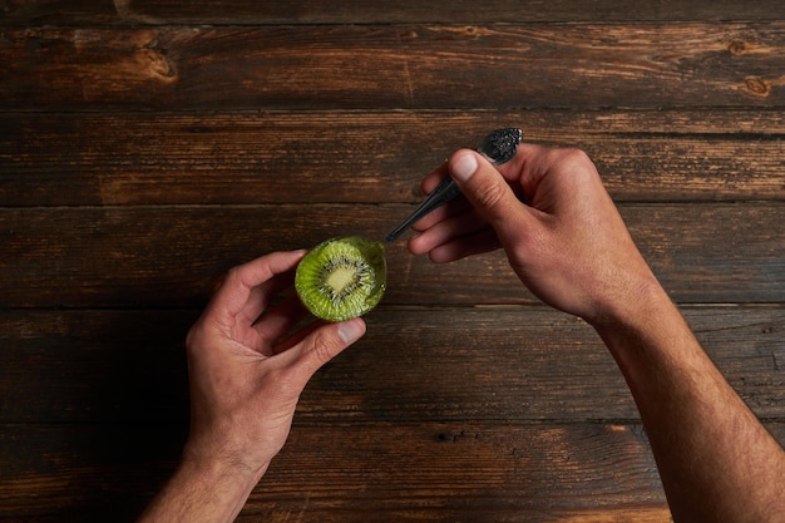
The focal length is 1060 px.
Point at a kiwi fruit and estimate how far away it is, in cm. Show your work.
Pixel: (341, 277)
Edges: (300, 299), (384, 256)
Apparent span = sqrt((384 - 300)^2 + (299 - 256)^2) = 94 px
Actual span: about 5.5 cm
Distance from the camera = focal length * actual span / apparent span = 1060 * 5.5 / 94 = 62.0 cm
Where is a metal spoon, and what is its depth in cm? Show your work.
Pixel: (448, 187)
Edges: (385, 241), (519, 129)
Apparent span = sqrt((519 - 385)^2 + (241 - 129)^2) = 175 px
Actual span: about 10.0 cm
Distance from the camera = focal length * actual span / apparent span = 1060 * 10.0 / 175 = 60.6 cm
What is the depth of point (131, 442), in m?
0.678
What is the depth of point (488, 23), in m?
0.728
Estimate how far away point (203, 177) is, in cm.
70.8
